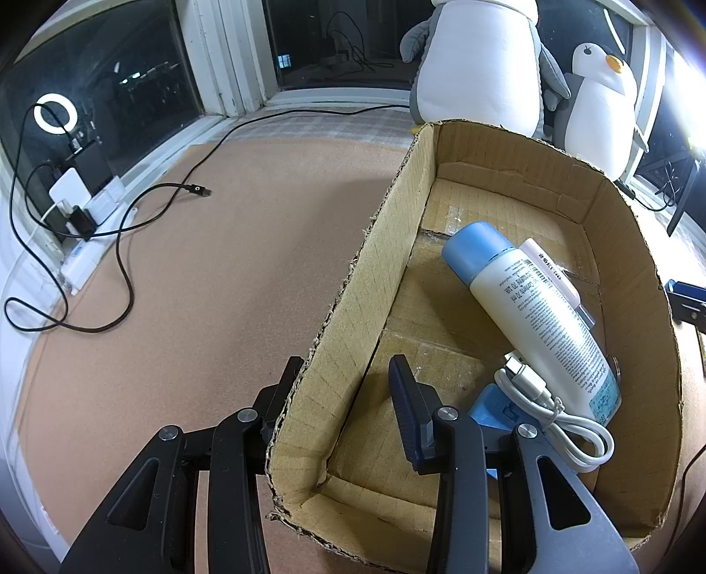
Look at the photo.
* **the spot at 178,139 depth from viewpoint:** 13.7 inches
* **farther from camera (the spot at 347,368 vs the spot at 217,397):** the spot at 217,397
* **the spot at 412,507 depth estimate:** 3.5 inches
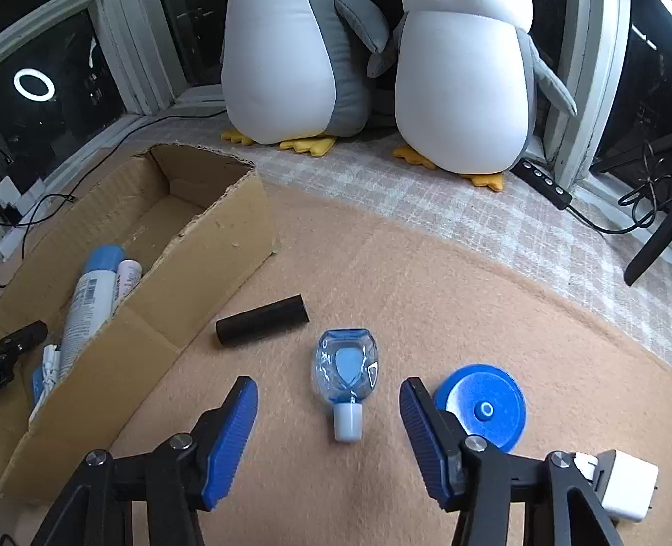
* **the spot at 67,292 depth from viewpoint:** 8.0 inches
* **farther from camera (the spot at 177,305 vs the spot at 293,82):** the spot at 293,82
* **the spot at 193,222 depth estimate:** 5.3 inches
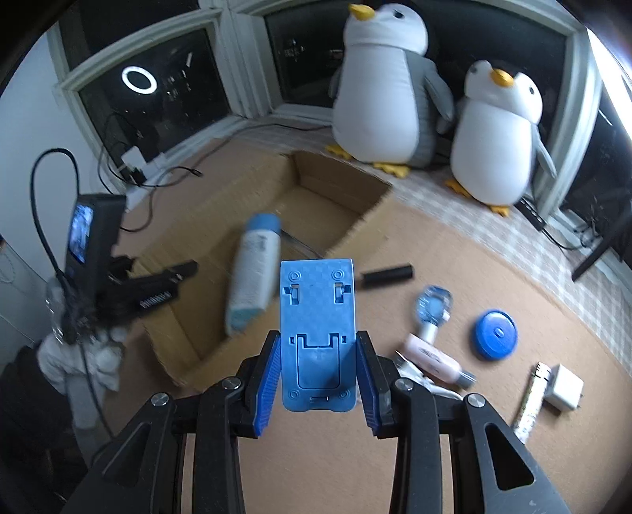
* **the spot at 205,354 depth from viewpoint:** 8.6 inches
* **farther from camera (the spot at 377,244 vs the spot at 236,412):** the spot at 377,244
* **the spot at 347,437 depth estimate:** 6.5 inches
